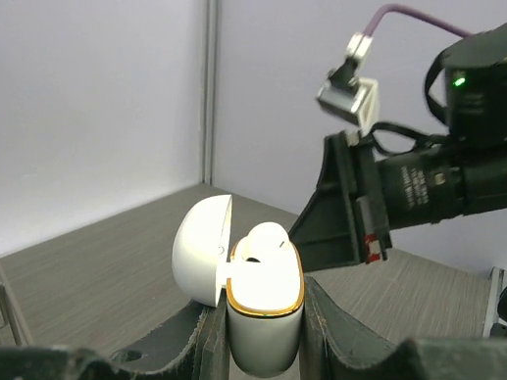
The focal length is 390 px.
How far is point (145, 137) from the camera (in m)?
0.840
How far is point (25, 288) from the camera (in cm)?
55.5
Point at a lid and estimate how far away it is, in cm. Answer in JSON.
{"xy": [199, 260], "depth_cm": 10.1}
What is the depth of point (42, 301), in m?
0.535
